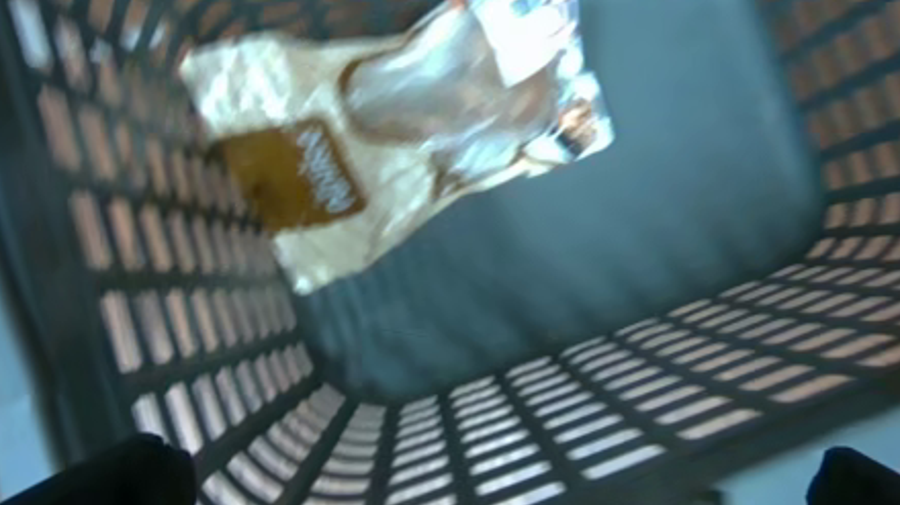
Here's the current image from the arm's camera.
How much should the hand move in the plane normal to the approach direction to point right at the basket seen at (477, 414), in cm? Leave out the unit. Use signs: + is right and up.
(-0.9, -16.0)
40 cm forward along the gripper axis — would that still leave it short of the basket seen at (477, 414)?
no
